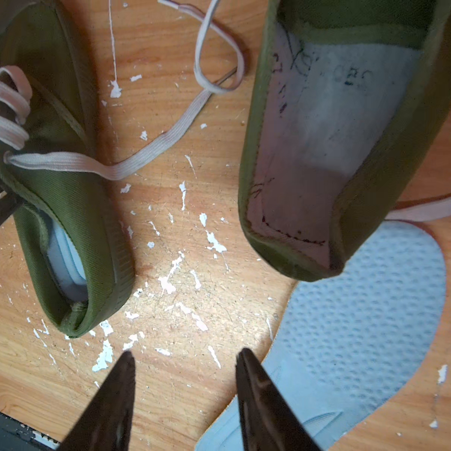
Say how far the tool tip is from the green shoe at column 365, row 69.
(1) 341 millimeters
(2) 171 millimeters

(2)

